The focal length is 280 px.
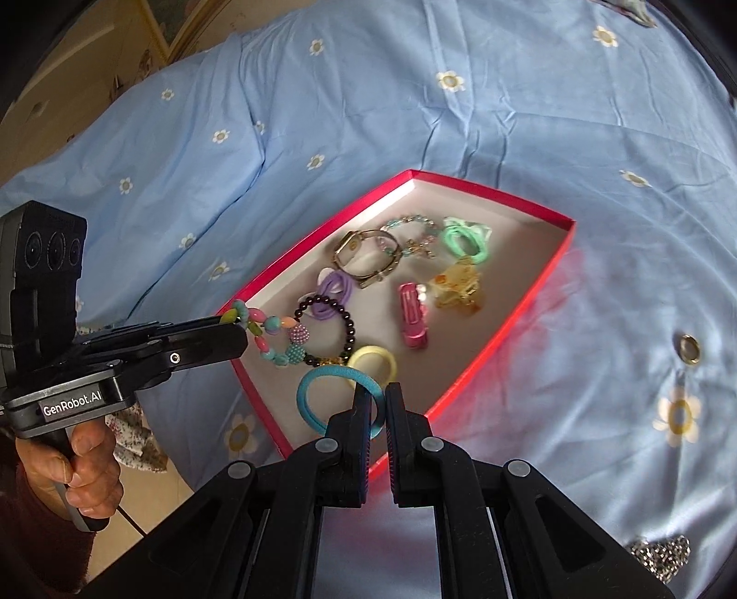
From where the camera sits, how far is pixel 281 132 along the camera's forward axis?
1.948 feet

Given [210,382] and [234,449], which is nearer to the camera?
[234,449]

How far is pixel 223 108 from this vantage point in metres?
0.566

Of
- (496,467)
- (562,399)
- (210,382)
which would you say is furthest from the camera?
(210,382)

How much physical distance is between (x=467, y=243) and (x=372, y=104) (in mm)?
401

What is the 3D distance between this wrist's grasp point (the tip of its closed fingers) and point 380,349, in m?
0.074

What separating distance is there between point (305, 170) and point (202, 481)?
0.578 m

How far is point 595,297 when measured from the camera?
17.2 cm

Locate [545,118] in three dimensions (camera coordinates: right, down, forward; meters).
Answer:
(0.266, -0.307, 0.299)

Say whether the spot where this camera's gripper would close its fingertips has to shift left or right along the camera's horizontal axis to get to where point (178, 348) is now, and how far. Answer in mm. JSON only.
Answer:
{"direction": "left", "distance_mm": 94}

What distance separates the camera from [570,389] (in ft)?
0.458

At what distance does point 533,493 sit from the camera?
55 millimetres

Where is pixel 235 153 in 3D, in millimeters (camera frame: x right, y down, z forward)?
(-373, -437, 606)

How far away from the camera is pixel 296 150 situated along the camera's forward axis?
23.07 inches

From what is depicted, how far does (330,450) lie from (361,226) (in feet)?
0.903

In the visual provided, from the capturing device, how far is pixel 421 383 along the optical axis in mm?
181

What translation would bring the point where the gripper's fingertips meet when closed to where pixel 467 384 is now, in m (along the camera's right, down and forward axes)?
(0.057, 0.005, 0.037)

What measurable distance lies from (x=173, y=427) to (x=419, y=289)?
307mm

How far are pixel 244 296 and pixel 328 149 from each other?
42.6 cm

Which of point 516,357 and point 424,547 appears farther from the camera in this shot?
point 516,357

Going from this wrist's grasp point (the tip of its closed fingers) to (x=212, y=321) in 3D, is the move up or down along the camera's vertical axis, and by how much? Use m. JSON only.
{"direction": "up", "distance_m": 0.033}

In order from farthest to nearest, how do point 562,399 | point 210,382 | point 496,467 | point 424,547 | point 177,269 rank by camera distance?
point 177,269, point 210,382, point 562,399, point 424,547, point 496,467

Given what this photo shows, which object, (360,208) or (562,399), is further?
(360,208)

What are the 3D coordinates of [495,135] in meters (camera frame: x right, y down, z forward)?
(0.192, -0.287, 0.353)

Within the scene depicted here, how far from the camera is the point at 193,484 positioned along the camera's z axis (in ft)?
0.640

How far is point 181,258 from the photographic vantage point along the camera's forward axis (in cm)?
53.6

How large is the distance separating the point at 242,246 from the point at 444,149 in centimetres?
37.3
